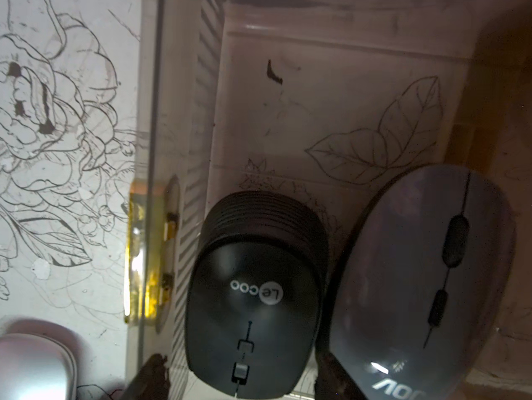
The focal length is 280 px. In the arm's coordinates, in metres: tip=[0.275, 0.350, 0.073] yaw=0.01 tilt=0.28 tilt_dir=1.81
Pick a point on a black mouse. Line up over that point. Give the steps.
Black mouse: at (254, 295)
Where the gripper would land: (245, 339)
Error right in the image ≈ 0.004 m
Error up in the image ≈ 0.018 m
Image right, in the arm's axes = (cos(yaw), sin(yaw)) = (cos(0.01), sin(0.01)) = (1.000, 0.010)
Image up, in the arm's axes = (-sin(yaw), cos(yaw)) = (-0.010, 1.000)
Move = error right × image right + error up × image up = 0.004 × (1.000, 0.010) + 0.018 × (-0.010, 1.000) = (0.004, 0.018) m
New position = tip + move = (0.275, 0.350) + (0.004, 0.018) = (0.279, 0.368) m
Length of the move = √(0.004² + 0.018²) = 0.018 m
Already lined up (within 0.02 m)? 0.018 < 0.02, so yes
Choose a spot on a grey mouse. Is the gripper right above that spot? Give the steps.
Grey mouse: at (420, 276)
Where the gripper would land: (245, 339)
Error right in the image ≈ 0.065 m
Error up in the image ≈ 0.025 m
Image right, in the arm's axes = (cos(yaw), sin(yaw)) = (cos(0.01), sin(0.01)) = (1.000, 0.010)
Image up, in the arm's axes = (-sin(yaw), cos(yaw)) = (-0.010, 1.000)
Move = error right × image right + error up × image up = 0.065 × (1.000, 0.010) + 0.025 × (-0.010, 1.000) = (0.065, 0.026) m
New position = tip + move = (0.275, 0.350) + (0.065, 0.026) = (0.340, 0.376) m
Length of the move = √(0.065² + 0.026²) = 0.070 m
Lined up (within 0.02 m)? 0.070 ≥ 0.02, so no
